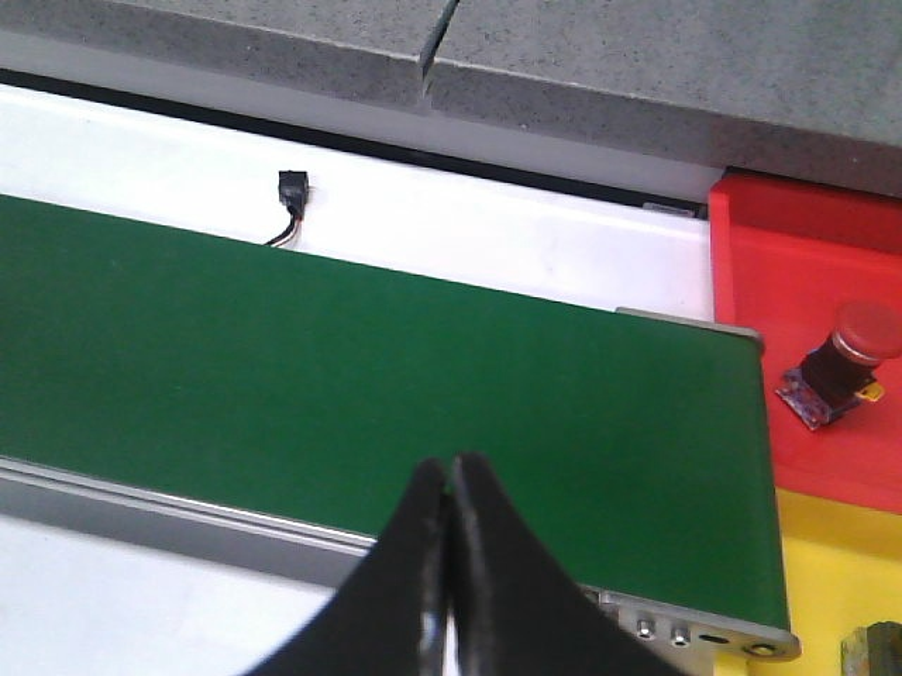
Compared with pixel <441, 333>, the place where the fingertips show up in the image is lower.
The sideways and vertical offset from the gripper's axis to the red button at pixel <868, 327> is 0.22 meters to the right and 0.06 meters down.
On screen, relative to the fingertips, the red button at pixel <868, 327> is higher.
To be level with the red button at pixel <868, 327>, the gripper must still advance 0.25 meters.
